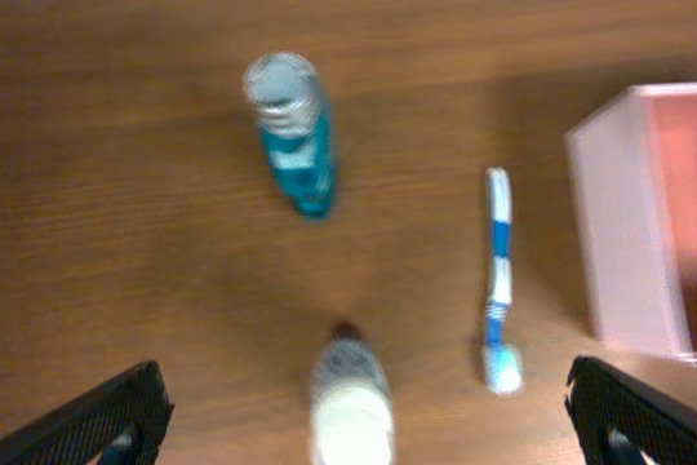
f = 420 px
Q: in the gripper's frame, how should the end effector translate to align with the blue mouthwash bottle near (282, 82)? Use cm. Round it. Say it as you would aloud.
Answer: left by four centimetres, up by five centimetres
If we only count the gripper's forward direction, how far is the toothbrush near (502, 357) from the fingertips? Use cm. Round it. Say it as you would aloud.
Answer: nineteen centimetres
Would you say the toothbrush is left or right of the gripper?
Answer: right
how much further does the gripper need to advance to be level with the blue mouthwash bottle
Use cm. Round it. Say it as you would aloud.
Answer: fourteen centimetres
